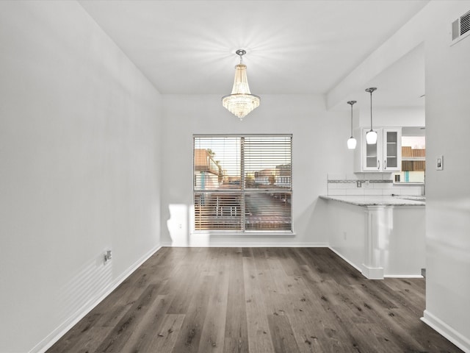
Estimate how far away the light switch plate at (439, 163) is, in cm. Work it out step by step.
Endpoints: (439, 156), (439, 170)
Physical size ~ 11.9 cm
Size in the image = 170 - 156 = 14 px
Focal length ~ 280 px
Distance from the camera = focal length * physical size / size in the image = 280 * 11.9 / 14 = 238.0 cm
